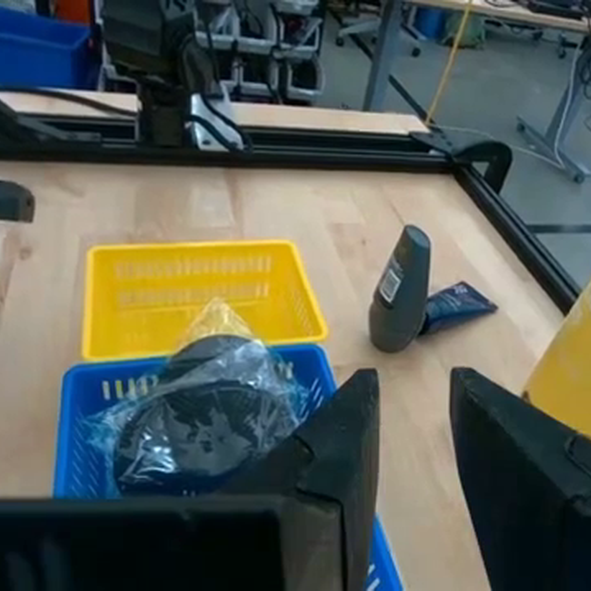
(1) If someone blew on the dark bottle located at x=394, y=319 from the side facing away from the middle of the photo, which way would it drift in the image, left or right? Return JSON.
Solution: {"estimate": "left"}
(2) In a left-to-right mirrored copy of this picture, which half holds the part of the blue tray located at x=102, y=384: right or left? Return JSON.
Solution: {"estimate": "right"}
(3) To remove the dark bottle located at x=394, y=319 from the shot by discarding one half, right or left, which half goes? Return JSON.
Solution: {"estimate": "right"}
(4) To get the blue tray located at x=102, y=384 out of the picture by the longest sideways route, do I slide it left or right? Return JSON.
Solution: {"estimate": "right"}
